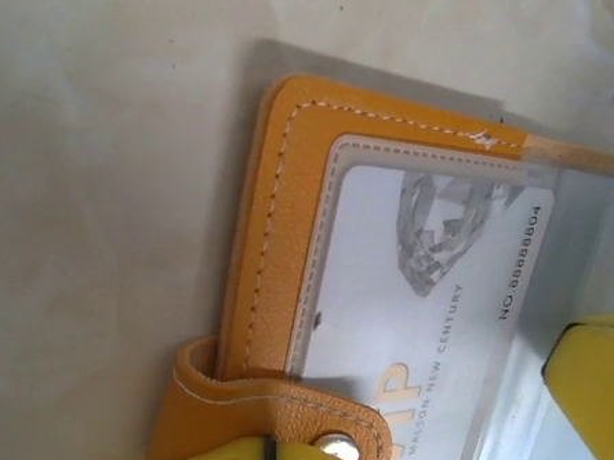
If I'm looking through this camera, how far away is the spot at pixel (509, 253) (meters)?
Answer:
The camera is 0.113 meters from the spot at pixel (509, 253).
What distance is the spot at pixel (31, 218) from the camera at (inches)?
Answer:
Somewhere near 2.6 inches.
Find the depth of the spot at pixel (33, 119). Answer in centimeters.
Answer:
It's 6.3 centimeters away.
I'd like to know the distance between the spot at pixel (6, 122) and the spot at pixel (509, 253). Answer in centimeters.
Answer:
Somewhere around 9.4 centimeters.
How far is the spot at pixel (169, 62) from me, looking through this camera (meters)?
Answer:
It's 0.071 meters away.
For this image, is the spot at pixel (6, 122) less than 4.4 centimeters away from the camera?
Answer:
no
